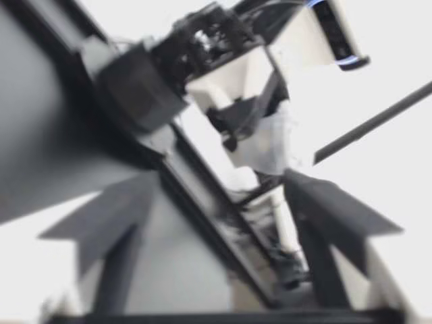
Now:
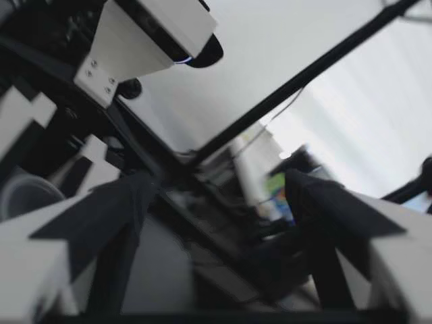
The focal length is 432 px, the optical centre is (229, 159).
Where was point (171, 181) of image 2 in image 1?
[221, 216]
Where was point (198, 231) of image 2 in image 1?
[242, 266]
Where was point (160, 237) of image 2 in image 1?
[210, 265]
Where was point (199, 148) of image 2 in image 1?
[249, 189]
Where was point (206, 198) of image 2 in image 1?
[250, 237]
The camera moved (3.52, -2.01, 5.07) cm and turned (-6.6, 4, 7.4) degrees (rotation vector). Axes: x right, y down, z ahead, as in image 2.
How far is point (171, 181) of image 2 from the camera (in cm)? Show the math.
In image 1: (221, 216)
Lens distortion: small
Corrected for the turn = (221, 216) rotated by (6.6, -4, -7.4) degrees = (195, 169)
Shift in x = 195 − 171 = 24 px
Pixels from centre = 195 − 229 = -34 px
Depth = (focal length × move right − pixels from centre × move ahead) ÷ shift = (432 × 3.52 − (-34) × 5.07) ÷ 24 = (1520.64 − (-172.38)) ÷ 24 = 1693.02 ÷ 24 = 70.5 cm
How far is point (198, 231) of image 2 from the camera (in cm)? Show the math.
In image 1: (242, 266)
Lens distortion: small
Corrected for the turn = (242, 266) rotated by (6.6, -4, -7.4) degrees = (222, 214)
Shift in x = 222 − 198 = 24 px
Pixels from centre = 222 − 229 = -7 px
Depth = (focal length × move right − pixels from centre × move ahead) ÷ shift = (432 × 3.52 − (-7) × 5.07) ÷ 24 = (1520.64 − (-35.49)) ÷ 24 = 1556.13 ÷ 24 = 64.8 cm
